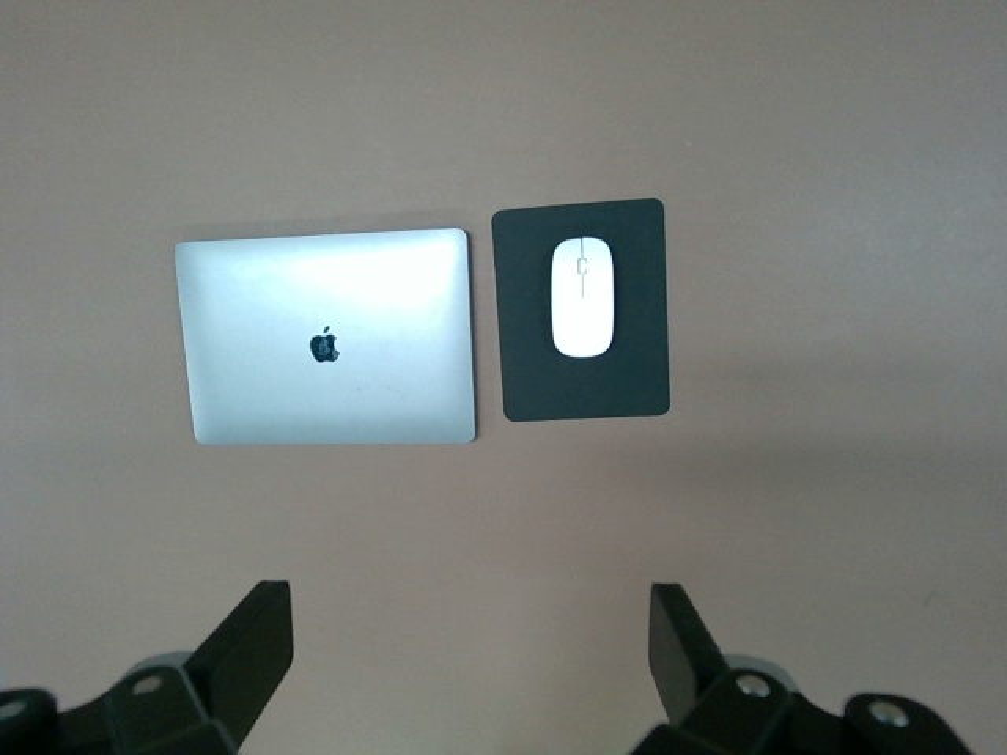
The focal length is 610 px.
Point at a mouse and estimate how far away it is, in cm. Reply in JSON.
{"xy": [582, 260], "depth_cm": 58.2}
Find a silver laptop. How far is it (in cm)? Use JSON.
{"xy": [323, 338], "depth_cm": 61.7}
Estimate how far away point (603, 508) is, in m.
0.623
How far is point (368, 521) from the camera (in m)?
0.648
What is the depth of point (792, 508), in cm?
60.4
